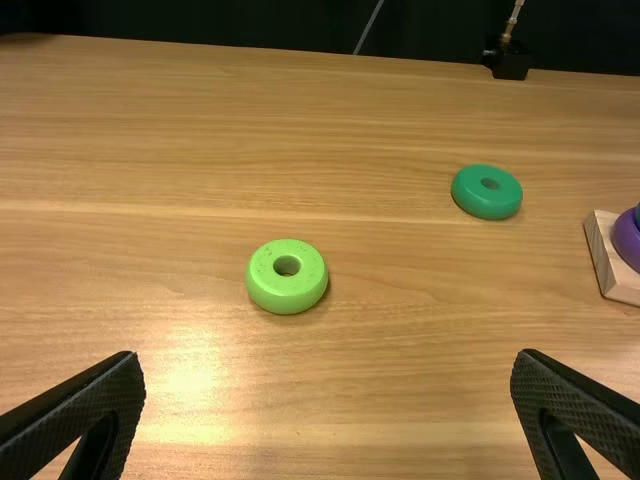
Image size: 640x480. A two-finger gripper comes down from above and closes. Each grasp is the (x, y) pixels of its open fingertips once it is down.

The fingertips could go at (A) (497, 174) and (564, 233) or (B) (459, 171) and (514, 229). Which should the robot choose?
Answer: B

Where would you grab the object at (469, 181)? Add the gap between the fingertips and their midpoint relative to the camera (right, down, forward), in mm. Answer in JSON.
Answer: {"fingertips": [[439, 181], [529, 215]], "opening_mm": 79, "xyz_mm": [137, -35, 335]}

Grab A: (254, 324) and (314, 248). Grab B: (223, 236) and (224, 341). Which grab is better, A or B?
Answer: A

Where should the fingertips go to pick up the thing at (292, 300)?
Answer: [[230, 282], [342, 283]]

